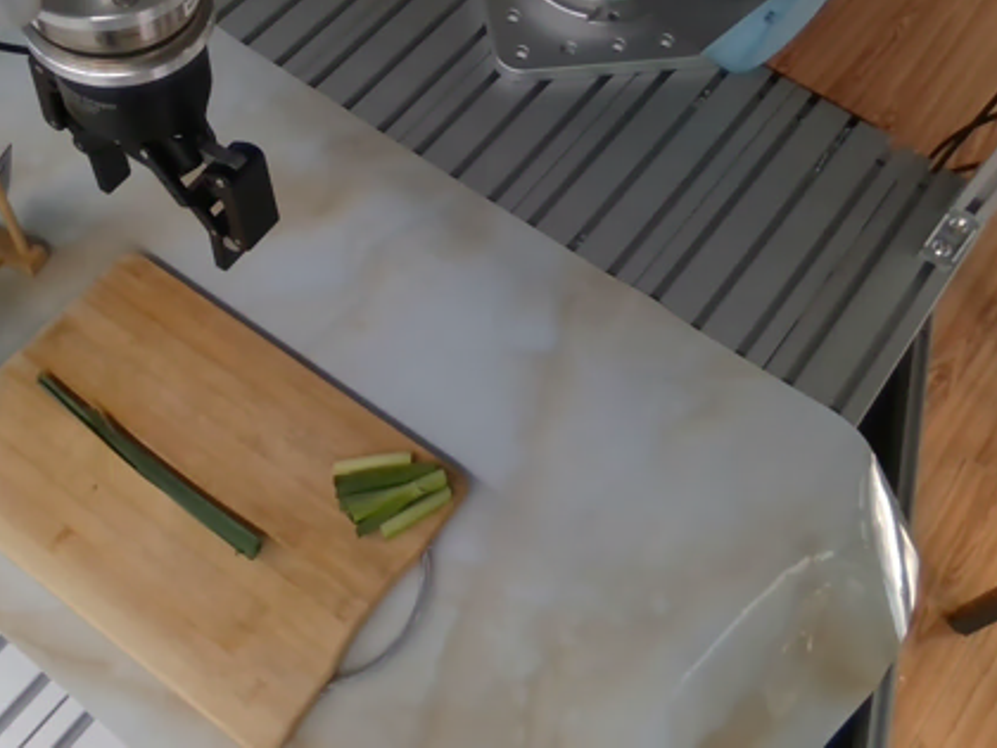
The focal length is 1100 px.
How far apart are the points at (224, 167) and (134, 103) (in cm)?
5.4
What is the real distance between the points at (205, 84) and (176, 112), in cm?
2.3
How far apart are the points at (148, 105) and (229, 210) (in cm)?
7.1
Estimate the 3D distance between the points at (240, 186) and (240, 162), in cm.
1.3
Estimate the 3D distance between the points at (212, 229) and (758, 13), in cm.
50.2
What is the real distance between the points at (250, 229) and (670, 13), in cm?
50.1
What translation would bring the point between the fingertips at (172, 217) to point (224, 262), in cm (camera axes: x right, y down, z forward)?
3.4, 2.8, -2.6
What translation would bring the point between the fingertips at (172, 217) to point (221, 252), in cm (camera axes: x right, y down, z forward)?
3.4, 2.3, -3.4
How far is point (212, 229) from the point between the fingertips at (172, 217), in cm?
6.7
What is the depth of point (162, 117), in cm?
52.4
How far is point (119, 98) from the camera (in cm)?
50.6
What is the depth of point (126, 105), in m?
0.511
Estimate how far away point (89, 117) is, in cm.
52.4
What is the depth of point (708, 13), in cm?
87.8
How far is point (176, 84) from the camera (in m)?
0.514
